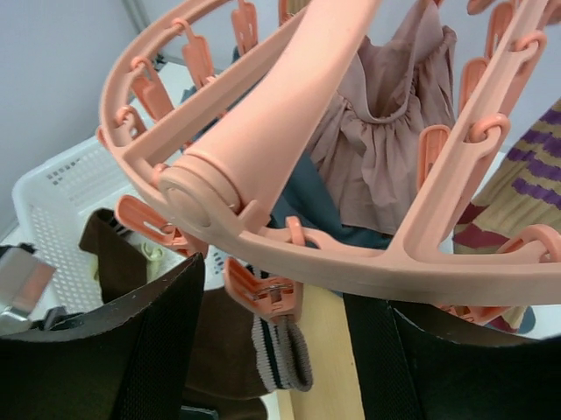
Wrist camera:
- If the gripper moves 20 cm in the direction it points, is it still short of the dusty-pink garment at [394, 92], or not?
1. Yes
2. No
- 1
- how far from the dark brown sock at [121, 266] are the gripper tips right now
1. 21 cm
2. 45 cm
- 2
- Which direction, left or right, aligns the end effector with the dusty-pink garment at [394, 92]?
1. right
2. left
- 1
